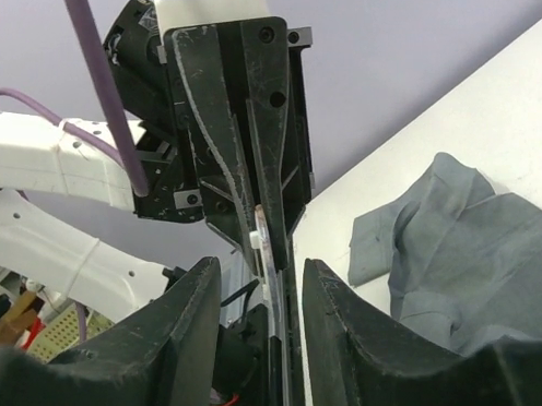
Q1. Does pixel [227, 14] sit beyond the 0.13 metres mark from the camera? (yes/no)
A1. yes

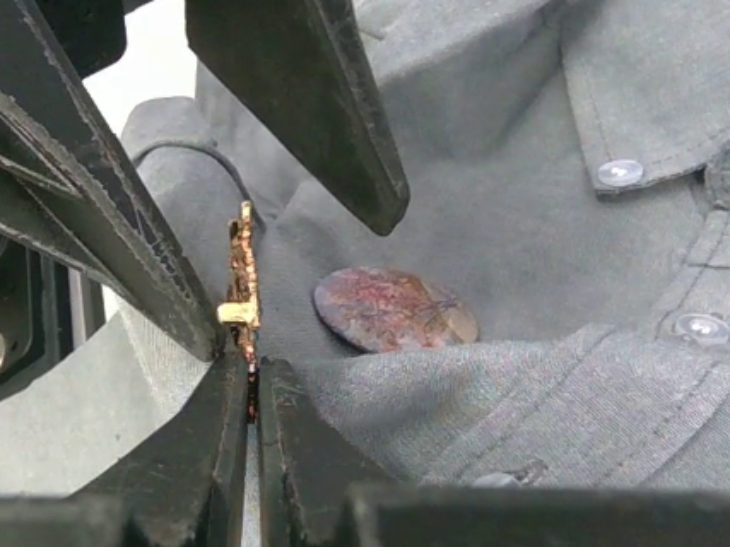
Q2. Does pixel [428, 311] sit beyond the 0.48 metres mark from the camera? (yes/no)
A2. no

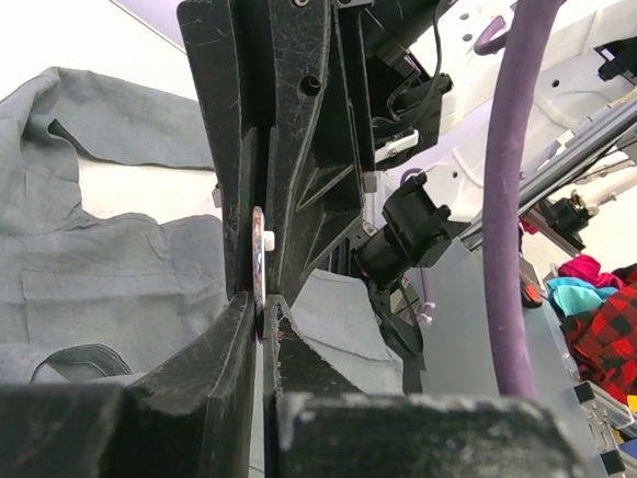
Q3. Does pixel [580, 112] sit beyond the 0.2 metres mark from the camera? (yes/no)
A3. yes

